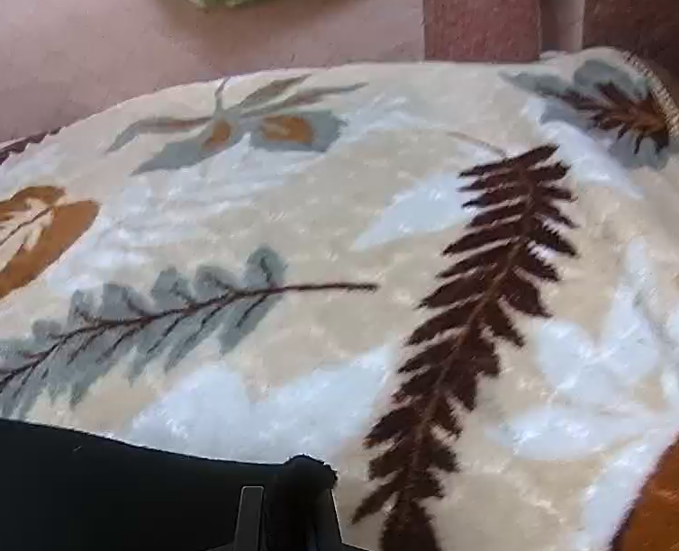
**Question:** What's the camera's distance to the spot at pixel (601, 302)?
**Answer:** approx. 208 millimetres

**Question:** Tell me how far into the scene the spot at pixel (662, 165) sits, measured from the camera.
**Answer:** approx. 288 millimetres

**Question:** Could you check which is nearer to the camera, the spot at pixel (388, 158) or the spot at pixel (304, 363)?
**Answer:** the spot at pixel (304, 363)

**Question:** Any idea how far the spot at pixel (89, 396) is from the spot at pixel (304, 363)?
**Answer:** approx. 80 millimetres

